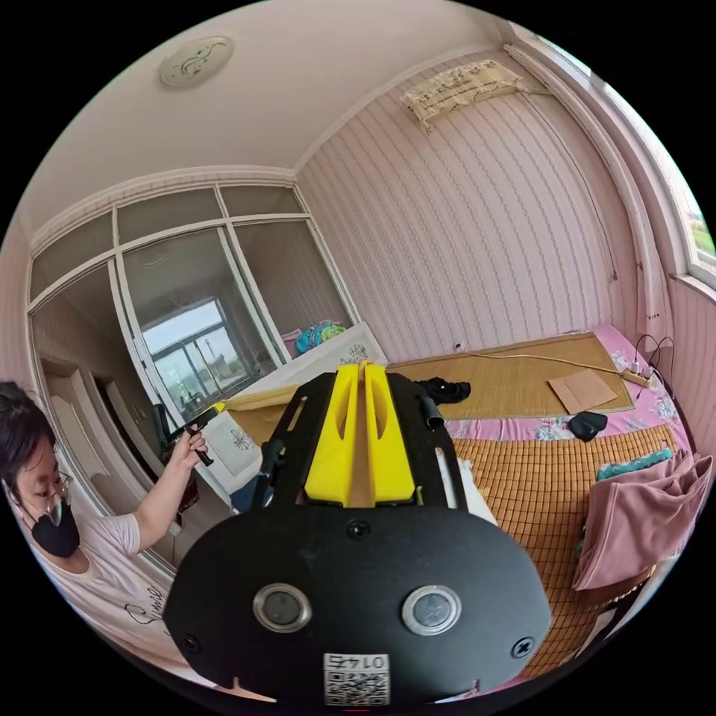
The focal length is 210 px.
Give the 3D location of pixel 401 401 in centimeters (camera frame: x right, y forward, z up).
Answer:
(1.9, 9.0, -1.5)

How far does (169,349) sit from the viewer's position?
1.013 meters

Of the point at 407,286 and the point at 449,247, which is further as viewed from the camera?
the point at 407,286

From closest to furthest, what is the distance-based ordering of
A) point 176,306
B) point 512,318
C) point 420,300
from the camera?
1. point 176,306
2. point 512,318
3. point 420,300

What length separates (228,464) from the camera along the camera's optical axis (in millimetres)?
1038

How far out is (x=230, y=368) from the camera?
128.6cm

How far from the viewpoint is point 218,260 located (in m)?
1.224

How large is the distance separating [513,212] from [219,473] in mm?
2466

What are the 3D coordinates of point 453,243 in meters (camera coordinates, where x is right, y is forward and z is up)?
(0.682, 1.264, 0.881)

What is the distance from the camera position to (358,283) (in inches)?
73.52

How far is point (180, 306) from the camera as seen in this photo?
1061 millimetres

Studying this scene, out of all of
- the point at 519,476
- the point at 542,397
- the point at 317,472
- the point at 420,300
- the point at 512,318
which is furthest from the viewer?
the point at 420,300

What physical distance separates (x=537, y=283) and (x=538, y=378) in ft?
2.301

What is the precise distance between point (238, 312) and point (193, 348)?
40.2cm

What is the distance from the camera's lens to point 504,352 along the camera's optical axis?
124.8 cm

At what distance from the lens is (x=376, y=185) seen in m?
1.303

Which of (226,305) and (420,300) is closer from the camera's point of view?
(226,305)

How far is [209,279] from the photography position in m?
1.187

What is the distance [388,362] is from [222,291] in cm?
157.9

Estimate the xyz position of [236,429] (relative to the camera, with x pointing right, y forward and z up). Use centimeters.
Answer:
(-73.9, 111.9, -38.5)

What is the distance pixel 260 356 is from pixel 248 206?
132.1 centimetres

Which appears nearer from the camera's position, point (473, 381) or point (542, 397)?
point (542, 397)

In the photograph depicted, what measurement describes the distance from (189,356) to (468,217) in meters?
2.094
